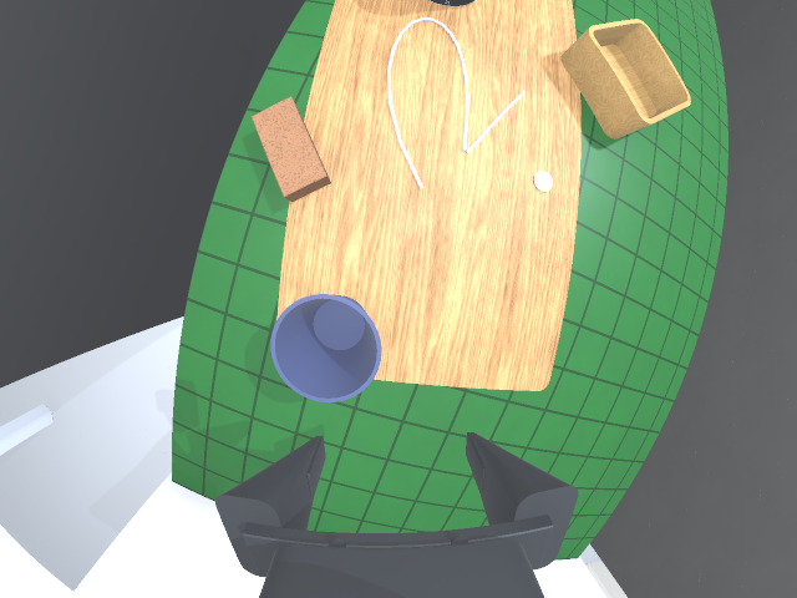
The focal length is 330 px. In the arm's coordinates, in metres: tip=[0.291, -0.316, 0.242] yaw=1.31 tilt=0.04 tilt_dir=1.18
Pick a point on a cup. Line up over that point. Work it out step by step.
Cup: pixel (326, 348)
Spot straight below the gripper: (386, 353)
Offset right in the image ≈ -0.053 m
Offset up in the image ≈ 0.009 m
Image right, in the arm's axes = (cos(yaw), sin(yaw)) = (cos(1.31), sin(1.31)) = (0.258, 0.966)
Image up, in the arm's axes = (-sin(yaw), cos(yaw)) = (-0.966, 0.258)
Move = offset right × image right + offset up × image up = -0.053 × (0.258, 0.966) + 0.009 × (-0.966, 0.258) = (-0.022, -0.049) m
Goal = tip + move = (0.291, -0.316) + (-0.022, -0.049) = (0.269, -0.365) m
Distance to move = √((-0.022)² + (-0.049)²) = 0.054 m
Lined up already (within 0.02 m)? 0.054 ≥ 0.02, so no
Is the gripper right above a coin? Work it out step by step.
Coin: pixel (543, 181)
Spot straight below the gripper: (386, 353)
Offset right in the image ≈ 0.152 m
Offset up in the image ≈ 0.160 m
Image right, in the arm's axes = (cos(yaw), sin(yaw)) = (cos(1.31), sin(1.31)) = (0.258, 0.966)
Image up, in the arm's axes = (-sin(yaw), cos(yaw)) = (-0.966, 0.258)
Move = offset right × image right + offset up × image up = 0.152 × (0.258, 0.966) + 0.160 × (-0.966, 0.258) = (-0.115, 0.188) m
Goal = tip + move = (0.291, -0.316) + (-0.115, 0.188) = (0.176, -0.128) m
Distance to move = √((-0.115)² + 0.188²) = 0.220 m
Lined up (within 0.02 m)? 0.220 ≥ 0.02, so no
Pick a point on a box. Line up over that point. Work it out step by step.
Box: pixel (290, 150)
Spot straight below the gripper: (386, 353)
Offset right in the image ≈ -0.075 m
Offset up in the image ≈ 0.178 m
Image right, in the arm's axes = (cos(yaw), sin(yaw)) = (cos(1.31), sin(1.31)) = (0.258, 0.966)
Image up, in the arm's axes = (-sin(yaw), cos(yaw)) = (-0.966, 0.258)
Move = offset right × image right + offset up × image up = -0.075 × (0.258, 0.966) + 0.178 × (-0.966, 0.258) = (-0.191, -0.027) m
Goal = tip + move = (0.291, -0.316) + (-0.191, -0.027) = (0.100, -0.343) m
Distance to move = √((-0.191)² + (-0.027)²) = 0.193 m
Lined up already (within 0.02 m)? 0.193 ≥ 0.02, so no
